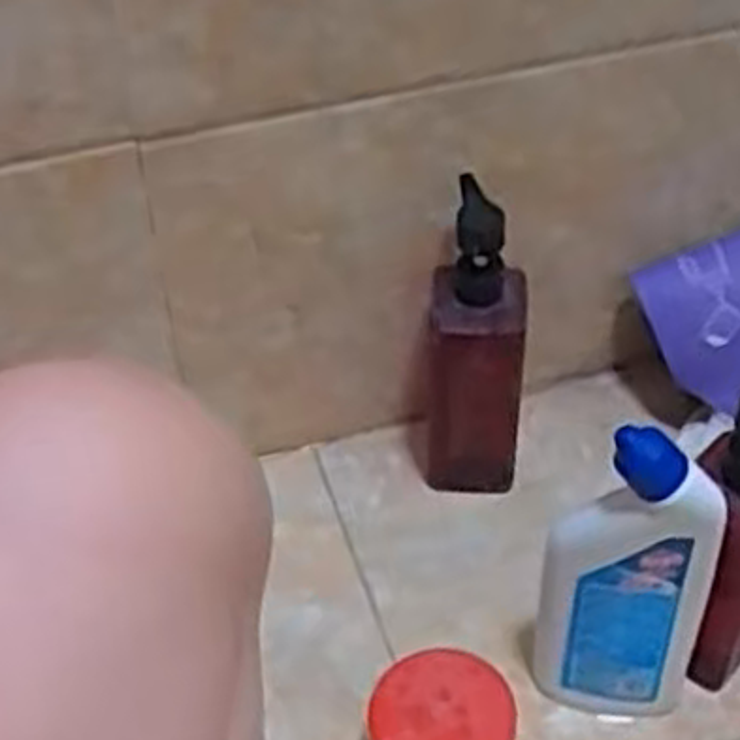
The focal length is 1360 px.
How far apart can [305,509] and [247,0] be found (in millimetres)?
317

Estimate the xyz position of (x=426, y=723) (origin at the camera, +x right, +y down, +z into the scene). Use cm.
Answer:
(2.8, 17.1, 66.0)

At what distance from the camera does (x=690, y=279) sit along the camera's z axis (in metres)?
0.76

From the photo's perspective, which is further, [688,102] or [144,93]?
[688,102]

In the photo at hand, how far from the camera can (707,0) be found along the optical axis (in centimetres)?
65.8

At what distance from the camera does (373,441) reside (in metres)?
0.80

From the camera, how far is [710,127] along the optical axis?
71.8 centimetres

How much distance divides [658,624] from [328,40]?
32.3 cm

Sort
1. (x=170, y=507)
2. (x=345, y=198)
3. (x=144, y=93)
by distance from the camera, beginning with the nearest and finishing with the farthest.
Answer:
(x=170, y=507)
(x=144, y=93)
(x=345, y=198)

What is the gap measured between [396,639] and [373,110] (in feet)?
0.97

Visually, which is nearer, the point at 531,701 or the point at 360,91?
the point at 360,91

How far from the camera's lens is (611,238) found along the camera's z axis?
2.483 ft

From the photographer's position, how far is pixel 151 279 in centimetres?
66.9

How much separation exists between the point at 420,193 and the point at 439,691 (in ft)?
0.82

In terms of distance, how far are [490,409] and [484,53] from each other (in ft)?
0.65

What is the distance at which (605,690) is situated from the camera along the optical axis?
0.71 metres

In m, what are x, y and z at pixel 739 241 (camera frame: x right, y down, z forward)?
(0.210, -0.073, 0.758)

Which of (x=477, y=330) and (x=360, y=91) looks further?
(x=477, y=330)

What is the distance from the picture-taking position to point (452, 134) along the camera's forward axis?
66.9 cm

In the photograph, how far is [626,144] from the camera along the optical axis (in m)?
0.71

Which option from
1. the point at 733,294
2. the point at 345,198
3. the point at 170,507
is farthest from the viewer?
the point at 733,294

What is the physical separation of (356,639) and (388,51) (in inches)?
12.64

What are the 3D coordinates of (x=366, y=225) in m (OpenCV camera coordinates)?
(-0.001, -0.074, 0.697)
